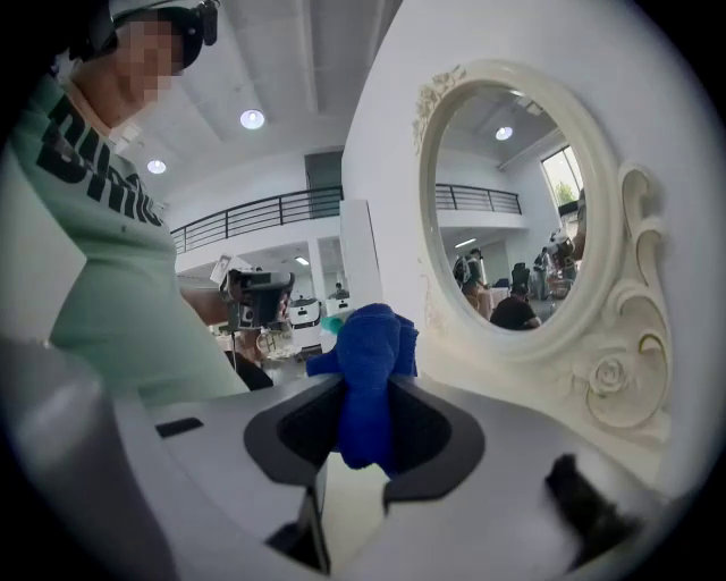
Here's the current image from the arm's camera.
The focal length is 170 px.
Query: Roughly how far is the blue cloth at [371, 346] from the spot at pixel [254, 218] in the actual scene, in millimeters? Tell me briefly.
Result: The blue cloth at [371, 346] and the spot at pixel [254, 218] are 4730 millimeters apart.
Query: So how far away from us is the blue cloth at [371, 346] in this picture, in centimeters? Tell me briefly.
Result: From the viewpoint of this photo, the blue cloth at [371, 346] is 10.0 centimeters away.
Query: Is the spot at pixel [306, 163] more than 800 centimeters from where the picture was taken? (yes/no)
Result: no
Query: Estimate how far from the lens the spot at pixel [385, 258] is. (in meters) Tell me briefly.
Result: The range from the camera to the spot at pixel [385, 258] is 1.277 meters.
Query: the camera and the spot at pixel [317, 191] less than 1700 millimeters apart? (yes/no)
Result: no
